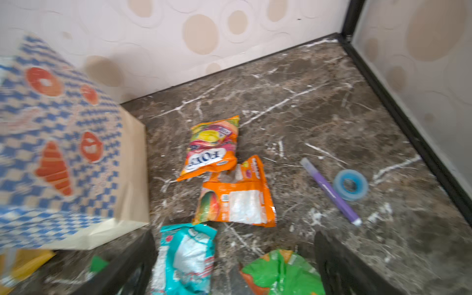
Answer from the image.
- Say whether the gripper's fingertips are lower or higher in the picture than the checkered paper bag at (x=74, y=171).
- The gripper's fingertips are lower in the picture.
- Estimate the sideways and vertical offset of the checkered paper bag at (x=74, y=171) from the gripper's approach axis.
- To line the gripper up with the checkered paper bag at (x=74, y=171) in its own frame, it should move 24.6 cm left and 5.6 cm down.
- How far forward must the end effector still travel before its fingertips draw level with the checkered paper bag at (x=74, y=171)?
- About 14.4 cm.
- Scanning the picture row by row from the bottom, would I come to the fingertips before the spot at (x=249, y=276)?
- No.
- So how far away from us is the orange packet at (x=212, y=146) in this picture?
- Looks like 38.1 cm.
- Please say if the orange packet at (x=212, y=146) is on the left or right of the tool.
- I'd say left.
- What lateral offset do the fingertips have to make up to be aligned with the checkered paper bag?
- Roughly 24.6 cm left for the checkered paper bag.
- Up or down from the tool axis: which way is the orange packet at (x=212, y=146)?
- In the gripper's own frame, the vertical direction toward the orange packet at (x=212, y=146) is down.
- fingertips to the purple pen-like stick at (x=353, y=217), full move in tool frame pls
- The gripper should go 19.5 cm right, 13.4 cm down and 13.5 cm forward.
